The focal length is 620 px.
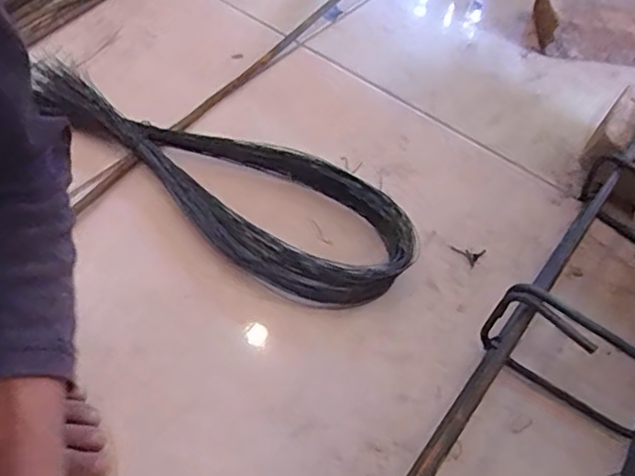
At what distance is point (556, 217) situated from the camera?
1.924ft

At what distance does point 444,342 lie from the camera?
0.496m

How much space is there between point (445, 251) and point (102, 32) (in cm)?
45.8

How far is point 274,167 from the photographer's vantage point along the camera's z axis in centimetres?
57.2

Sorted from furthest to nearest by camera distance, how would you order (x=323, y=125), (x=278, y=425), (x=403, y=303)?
(x=323, y=125), (x=403, y=303), (x=278, y=425)

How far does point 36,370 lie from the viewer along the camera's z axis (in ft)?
0.936

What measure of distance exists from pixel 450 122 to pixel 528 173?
0.098 m

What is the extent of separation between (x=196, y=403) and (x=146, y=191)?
0.205 metres

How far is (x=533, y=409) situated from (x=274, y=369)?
7.92 inches

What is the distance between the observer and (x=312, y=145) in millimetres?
615

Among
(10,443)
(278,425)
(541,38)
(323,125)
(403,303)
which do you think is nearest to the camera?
(10,443)

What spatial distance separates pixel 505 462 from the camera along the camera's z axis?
43.9cm

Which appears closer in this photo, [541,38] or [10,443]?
[10,443]

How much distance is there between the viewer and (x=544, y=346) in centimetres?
49.6

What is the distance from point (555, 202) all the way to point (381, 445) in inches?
12.00

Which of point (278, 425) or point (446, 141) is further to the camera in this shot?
point (446, 141)

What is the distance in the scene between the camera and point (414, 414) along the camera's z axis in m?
0.457

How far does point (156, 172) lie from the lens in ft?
1.854

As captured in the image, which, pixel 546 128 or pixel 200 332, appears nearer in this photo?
pixel 200 332

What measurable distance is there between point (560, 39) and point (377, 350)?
470mm

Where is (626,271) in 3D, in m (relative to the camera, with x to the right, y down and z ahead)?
(0.277, 0.030, 0.543)

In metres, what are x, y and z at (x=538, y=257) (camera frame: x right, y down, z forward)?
(0.204, 0.018, 0.562)

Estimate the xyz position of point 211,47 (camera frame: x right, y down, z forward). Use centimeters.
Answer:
(-11.6, -20.9, 68.6)
